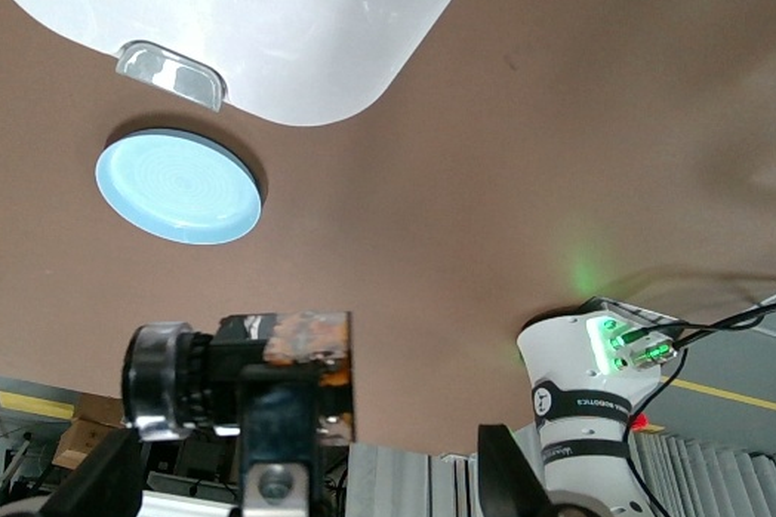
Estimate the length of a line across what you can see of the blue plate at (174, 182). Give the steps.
Physical span ≈ 18.6 cm
Opposite edges: (99, 159), (260, 212)
Span in pixels = √((260 - 99)² + (212 - 159)²) = 169 px
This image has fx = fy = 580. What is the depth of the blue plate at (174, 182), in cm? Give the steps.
Depth = focal length · physical span / span in pixels = 580 · 18.6 / 169 = 63.8 cm
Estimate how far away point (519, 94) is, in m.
0.530
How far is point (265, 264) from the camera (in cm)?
78.6
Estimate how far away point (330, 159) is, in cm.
61.6
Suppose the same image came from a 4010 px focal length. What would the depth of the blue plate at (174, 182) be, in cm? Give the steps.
Depth = focal length · physical span / span in pixels = 4010 · 18.6 / 169 = 441.3 cm
